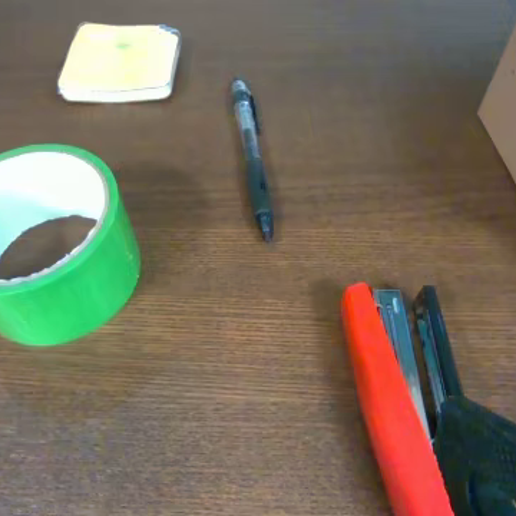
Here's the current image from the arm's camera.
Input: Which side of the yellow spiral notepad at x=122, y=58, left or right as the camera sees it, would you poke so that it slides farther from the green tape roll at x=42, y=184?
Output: left
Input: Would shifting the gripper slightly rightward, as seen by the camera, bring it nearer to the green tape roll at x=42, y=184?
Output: no
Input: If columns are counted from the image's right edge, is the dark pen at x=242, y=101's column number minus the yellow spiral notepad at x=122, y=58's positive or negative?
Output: negative
